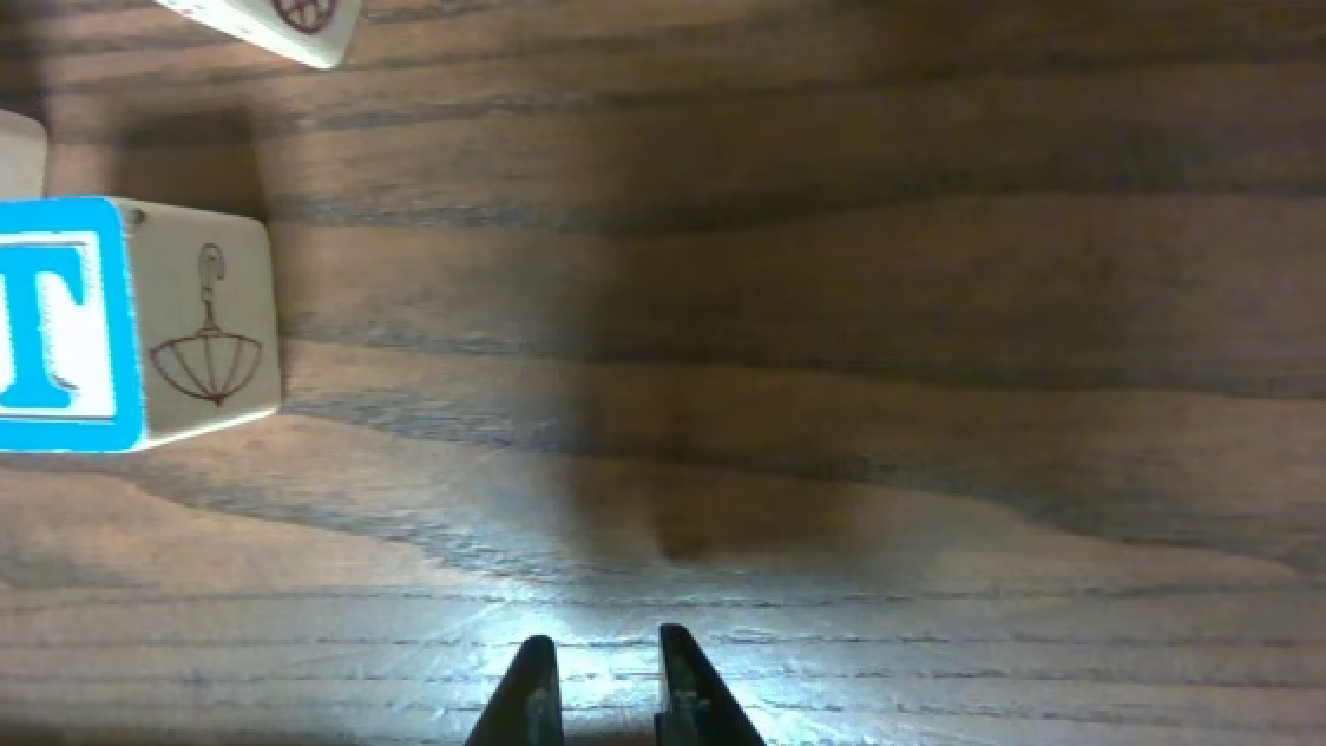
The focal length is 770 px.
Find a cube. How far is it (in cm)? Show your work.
Location: (93, 296)
Edges: (86, 196), (104, 451)
Size in pixels = sqrt((104 - 86)**2 + (451 - 196)**2) = 256 px
Real size ~ 3.0 cm
Depth = focal length * real size / size in pixels = 770 * 3.0 / 256 = 9.0 cm
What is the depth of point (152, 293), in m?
0.092
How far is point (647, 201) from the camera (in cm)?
10.6
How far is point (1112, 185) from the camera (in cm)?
9.6
